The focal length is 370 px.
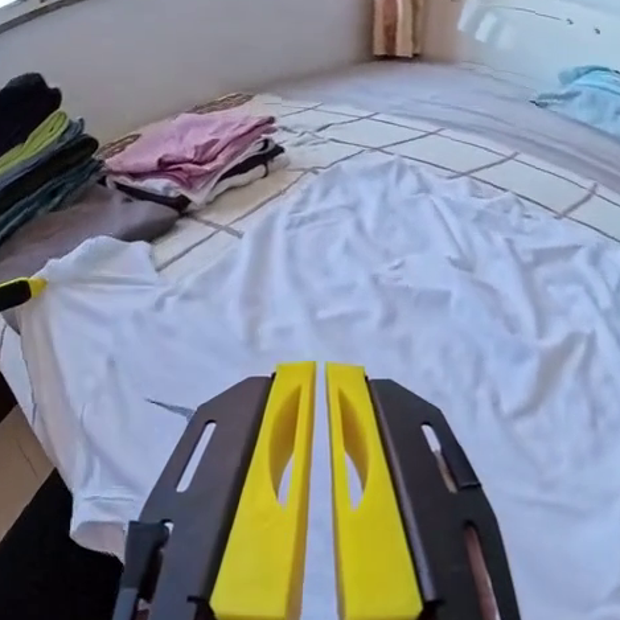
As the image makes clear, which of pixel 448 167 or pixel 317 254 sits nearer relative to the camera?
pixel 317 254

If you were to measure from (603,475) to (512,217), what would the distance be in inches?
15.29

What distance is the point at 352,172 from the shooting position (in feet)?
1.964

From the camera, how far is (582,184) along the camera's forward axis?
2.056 feet

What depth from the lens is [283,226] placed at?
0.485 m

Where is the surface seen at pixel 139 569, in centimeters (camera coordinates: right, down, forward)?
(-3.5, 4.8, 5.5)

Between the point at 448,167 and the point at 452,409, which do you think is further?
the point at 448,167

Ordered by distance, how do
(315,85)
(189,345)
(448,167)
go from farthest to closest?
(315,85) → (448,167) → (189,345)

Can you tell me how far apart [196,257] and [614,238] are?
61.9 centimetres

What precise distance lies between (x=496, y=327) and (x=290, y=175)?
42.6cm

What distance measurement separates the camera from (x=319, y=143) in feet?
2.407

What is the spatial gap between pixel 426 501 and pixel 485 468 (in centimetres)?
20.3

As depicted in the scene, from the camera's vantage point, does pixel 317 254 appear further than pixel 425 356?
Yes

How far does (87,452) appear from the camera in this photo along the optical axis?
0.282 m

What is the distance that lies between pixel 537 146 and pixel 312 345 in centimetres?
83.5

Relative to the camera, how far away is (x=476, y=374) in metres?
0.291

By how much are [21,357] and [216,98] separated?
1.162 meters

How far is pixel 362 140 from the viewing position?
2.412 ft

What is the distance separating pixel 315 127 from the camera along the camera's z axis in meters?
0.822

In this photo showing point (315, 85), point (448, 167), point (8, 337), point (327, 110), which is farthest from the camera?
point (315, 85)

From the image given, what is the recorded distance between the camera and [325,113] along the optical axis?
92.4 centimetres

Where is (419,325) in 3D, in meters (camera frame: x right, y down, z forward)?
(0.101, 0.012, 0.336)

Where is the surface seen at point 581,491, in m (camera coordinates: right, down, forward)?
(0.205, 0.121, 0.206)
